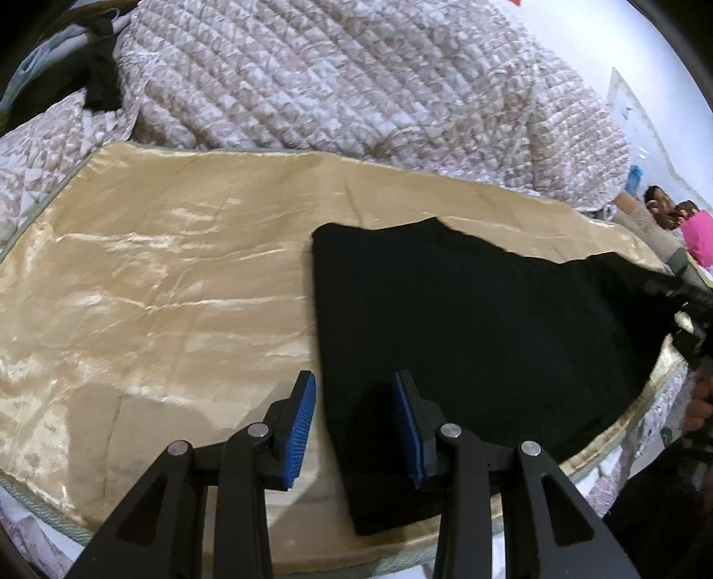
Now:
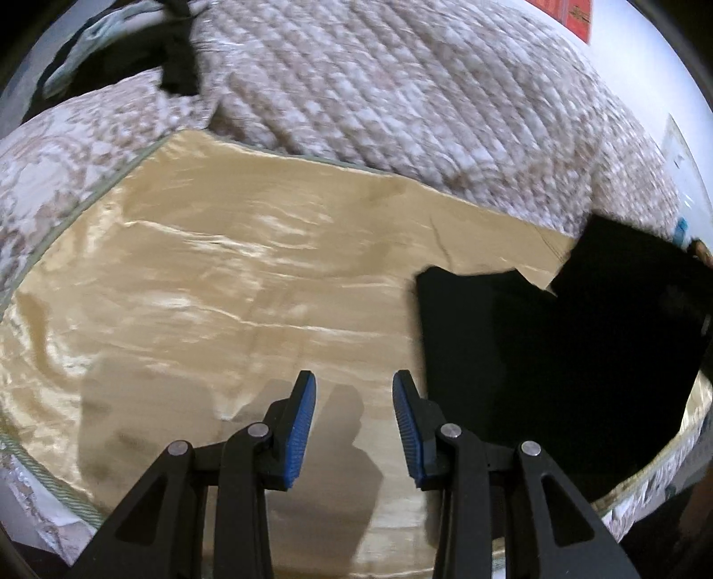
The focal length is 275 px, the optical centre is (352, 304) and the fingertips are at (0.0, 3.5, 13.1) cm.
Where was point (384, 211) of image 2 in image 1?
[295, 185]
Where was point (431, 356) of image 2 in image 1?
[326, 312]
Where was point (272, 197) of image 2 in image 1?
[184, 191]
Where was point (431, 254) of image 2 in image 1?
[339, 216]
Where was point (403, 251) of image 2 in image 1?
[306, 217]
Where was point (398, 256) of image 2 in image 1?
[300, 222]
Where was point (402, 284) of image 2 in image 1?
[299, 247]
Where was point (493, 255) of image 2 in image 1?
[416, 211]
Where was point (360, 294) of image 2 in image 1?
[256, 263]
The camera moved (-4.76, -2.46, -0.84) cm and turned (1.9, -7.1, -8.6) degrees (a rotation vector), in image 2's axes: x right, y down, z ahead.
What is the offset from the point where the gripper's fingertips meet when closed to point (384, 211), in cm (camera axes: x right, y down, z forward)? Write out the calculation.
In image 1: (295, 185)
Lens distortion: too large to triangulate
Estimated depth ≈ 31.8 cm
Right of the camera ≈ 3.9 cm
Down from the camera ≈ -11.4 cm
Offset = (right, down, depth) − fingertips = (3.9, -11.4, 31.8) − (0.0, 3.5, 13.1) = (3.9, -14.9, 18.7) cm
Between the fingers? no
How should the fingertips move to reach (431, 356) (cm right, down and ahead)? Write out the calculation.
In image 1: (326, 312)
Lens distortion: small
Without the rotation = (326, 312) rotated by (-1.9, 7.1, 8.6) degrees = (358, 320)
Parallax in x = 358 − 431 = -73 px
Pixels from centre = 358 − 352 = 6 px
Depth = (focal length × move right − pixels from centre × move ahead) ÷ parallax = (275 × (-4.76) − 6 × (-0.84)) ÷ (-73) = (-1309 − (-5.04)) ÷ (-73) = -1303.96 ÷ (-73) = 17.9 cm
Right of the camera ≈ 5.3 cm
Down from the camera ≈ 3.5 cm
Offset = (right, down, depth) − fingertips = (5.3, 3.5, 17.9) − (0.0, 3.5, 13.1) = (5.3, 0.0, 4.8) cm
Between the fingers? no
